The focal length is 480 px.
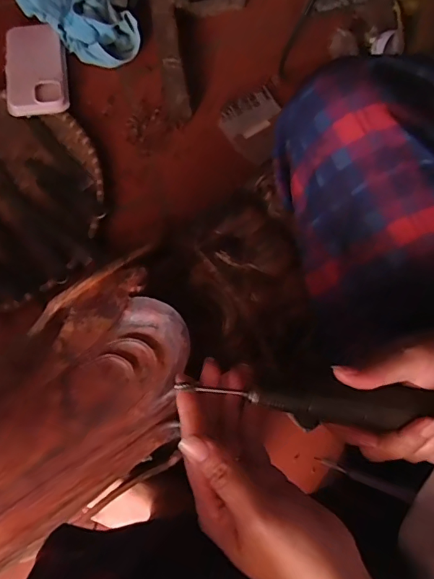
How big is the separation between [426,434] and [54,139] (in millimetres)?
662

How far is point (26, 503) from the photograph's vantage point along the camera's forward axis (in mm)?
442

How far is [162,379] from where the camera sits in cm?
46.7

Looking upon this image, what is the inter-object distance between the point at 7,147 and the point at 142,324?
17.29 inches

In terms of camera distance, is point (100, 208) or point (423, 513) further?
point (100, 208)

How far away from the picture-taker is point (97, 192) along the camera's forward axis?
0.700 meters

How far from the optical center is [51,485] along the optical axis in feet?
1.472

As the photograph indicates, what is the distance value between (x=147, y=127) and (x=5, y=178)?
0.753 ft

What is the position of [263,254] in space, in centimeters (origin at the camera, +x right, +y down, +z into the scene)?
(4.7, -3.5, 48.1)

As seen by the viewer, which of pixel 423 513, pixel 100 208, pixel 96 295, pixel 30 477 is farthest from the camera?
pixel 100 208

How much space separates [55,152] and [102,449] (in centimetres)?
47.0

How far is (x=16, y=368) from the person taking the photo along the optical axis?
2.073ft

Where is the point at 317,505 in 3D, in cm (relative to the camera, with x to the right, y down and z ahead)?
(6.1, 13.2, 29.2)

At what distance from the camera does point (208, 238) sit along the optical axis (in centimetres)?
49.4

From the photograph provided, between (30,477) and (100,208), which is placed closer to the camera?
(30,477)

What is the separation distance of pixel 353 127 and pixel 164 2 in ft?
1.735

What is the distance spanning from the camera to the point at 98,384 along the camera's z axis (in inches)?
18.41

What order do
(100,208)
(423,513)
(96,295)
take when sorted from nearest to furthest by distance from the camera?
(423,513), (96,295), (100,208)

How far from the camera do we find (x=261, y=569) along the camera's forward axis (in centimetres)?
24.9

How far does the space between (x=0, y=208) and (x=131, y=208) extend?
201 millimetres

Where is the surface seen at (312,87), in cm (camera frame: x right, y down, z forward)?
(7.7, -16.2, 38.2)

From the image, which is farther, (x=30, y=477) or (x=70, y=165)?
(x=70, y=165)

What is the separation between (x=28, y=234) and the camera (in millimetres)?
703
